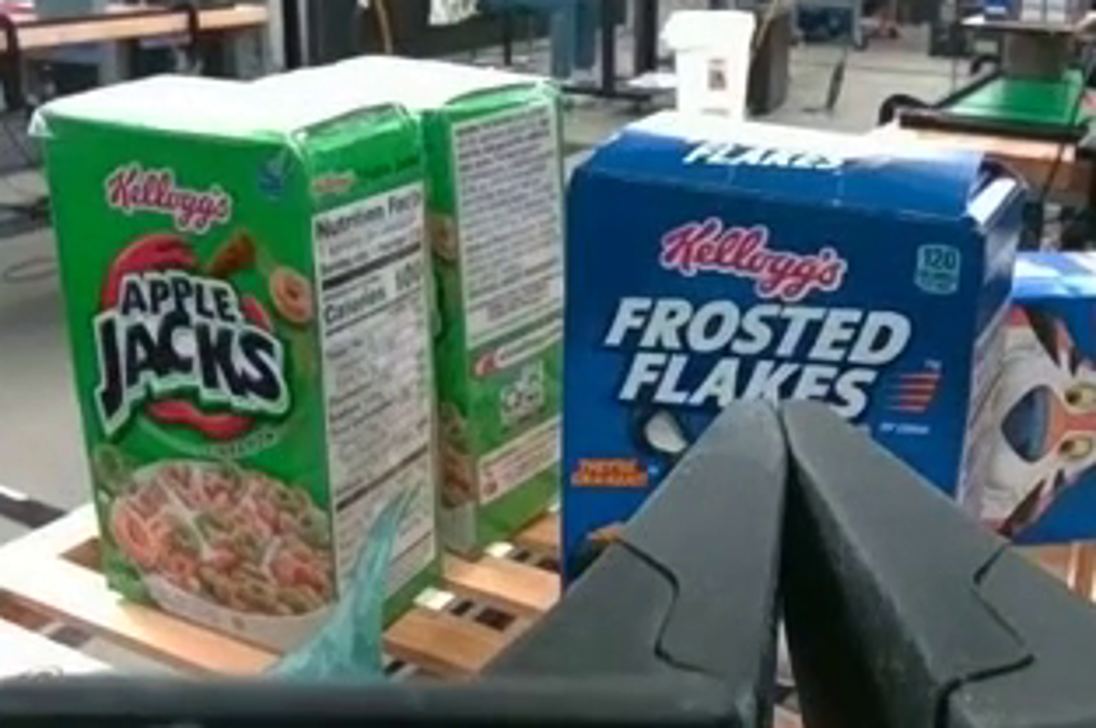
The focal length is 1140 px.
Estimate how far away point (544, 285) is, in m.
0.297
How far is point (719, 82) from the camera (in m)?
5.440
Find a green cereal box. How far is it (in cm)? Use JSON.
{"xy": [236, 197], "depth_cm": 23.2}
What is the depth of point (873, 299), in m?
0.188
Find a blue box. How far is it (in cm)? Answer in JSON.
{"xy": [789, 253], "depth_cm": 19.0}
